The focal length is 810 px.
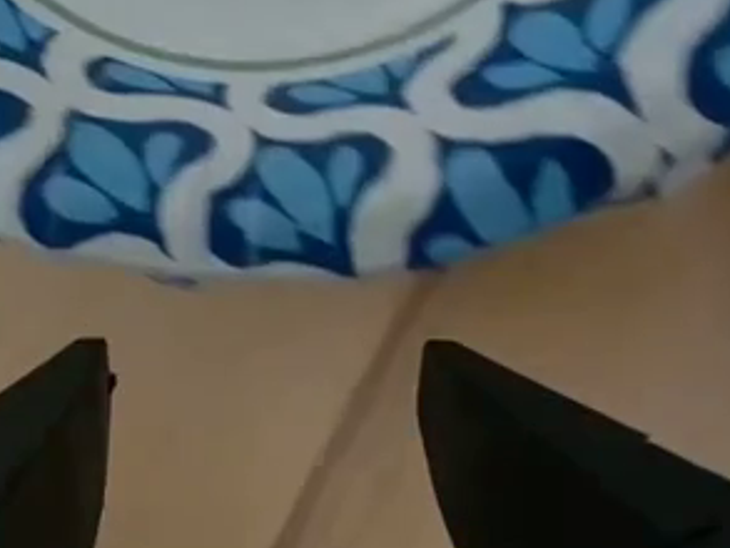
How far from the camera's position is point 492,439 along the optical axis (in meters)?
0.091

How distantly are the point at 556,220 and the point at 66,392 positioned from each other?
6.8 centimetres

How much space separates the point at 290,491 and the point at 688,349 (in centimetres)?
8.4

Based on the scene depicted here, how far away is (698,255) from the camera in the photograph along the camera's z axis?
163 mm

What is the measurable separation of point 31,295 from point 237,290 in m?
0.045

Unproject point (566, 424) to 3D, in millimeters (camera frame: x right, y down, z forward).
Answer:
(20, 15, 87)

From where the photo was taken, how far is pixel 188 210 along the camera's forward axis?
4.48 inches

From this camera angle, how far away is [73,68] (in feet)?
0.418

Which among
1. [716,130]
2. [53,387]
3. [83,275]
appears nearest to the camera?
[53,387]

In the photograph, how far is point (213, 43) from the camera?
0.140 meters

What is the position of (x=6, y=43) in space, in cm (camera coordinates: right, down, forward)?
(-5.9, -3.8, 12.5)

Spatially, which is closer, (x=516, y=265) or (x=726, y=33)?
(x=726, y=33)

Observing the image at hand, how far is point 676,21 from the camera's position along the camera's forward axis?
117mm

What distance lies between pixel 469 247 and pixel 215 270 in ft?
0.116

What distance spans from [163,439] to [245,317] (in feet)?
0.111

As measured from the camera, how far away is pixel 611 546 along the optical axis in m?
0.073

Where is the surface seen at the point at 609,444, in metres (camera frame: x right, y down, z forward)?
(0.023, 0.016, 0.083)

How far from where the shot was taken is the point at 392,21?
0.461ft

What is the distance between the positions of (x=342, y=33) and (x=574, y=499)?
92 millimetres

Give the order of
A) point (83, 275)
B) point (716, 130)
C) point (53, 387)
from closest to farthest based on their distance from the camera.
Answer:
point (53, 387) < point (716, 130) < point (83, 275)

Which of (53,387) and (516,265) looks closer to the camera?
(53,387)

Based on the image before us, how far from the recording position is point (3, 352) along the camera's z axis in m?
0.166

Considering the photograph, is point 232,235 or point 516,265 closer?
point 232,235
